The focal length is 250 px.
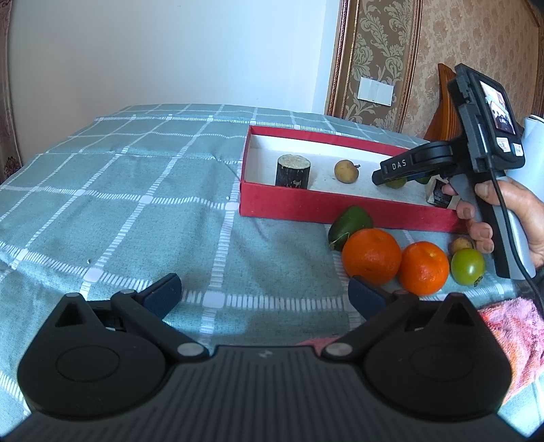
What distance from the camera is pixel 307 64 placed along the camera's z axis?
31.75 inches

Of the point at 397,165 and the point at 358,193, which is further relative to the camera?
the point at 358,193

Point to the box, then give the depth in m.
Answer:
(340, 206), 0.214 m

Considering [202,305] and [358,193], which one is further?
[358,193]

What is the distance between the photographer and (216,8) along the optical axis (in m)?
0.621

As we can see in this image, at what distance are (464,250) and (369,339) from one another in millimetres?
190

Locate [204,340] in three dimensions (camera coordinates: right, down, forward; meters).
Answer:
(-0.034, 0.070, 0.127)

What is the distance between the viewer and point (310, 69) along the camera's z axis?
819mm

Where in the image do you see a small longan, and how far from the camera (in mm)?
[461, 244], 196 mm

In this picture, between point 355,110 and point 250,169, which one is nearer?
point 250,169

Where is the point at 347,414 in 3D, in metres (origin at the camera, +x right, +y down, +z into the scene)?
(0.017, 0.040, 0.037)

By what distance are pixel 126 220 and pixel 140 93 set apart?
2.436 ft

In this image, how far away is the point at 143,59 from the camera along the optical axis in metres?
0.663

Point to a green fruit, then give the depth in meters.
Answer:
(352, 219), 0.194 meters

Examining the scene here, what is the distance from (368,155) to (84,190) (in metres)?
0.405

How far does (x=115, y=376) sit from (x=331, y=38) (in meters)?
0.978

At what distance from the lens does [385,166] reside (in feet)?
0.829

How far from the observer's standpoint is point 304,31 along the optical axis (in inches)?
28.70

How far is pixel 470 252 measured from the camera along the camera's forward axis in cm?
17.1

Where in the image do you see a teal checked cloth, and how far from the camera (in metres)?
[119,204], 0.221 metres

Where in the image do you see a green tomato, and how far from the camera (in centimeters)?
(468, 266), 16.4 centimeters

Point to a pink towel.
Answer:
[513, 337]

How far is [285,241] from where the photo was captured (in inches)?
8.02
